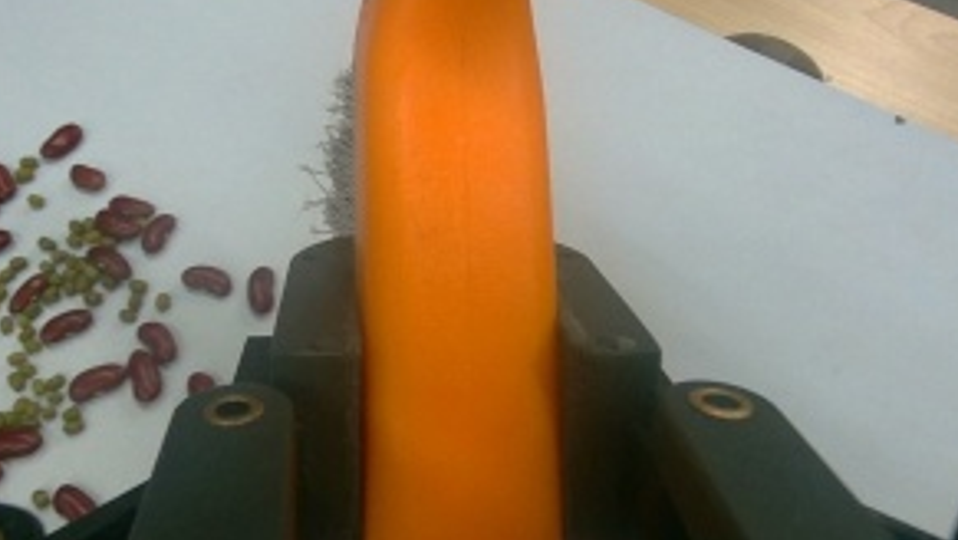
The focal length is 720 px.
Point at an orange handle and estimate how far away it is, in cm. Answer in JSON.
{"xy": [455, 265], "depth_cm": 7.1}
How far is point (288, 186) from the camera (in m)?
0.245
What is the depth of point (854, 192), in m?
0.250
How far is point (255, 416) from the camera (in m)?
0.070
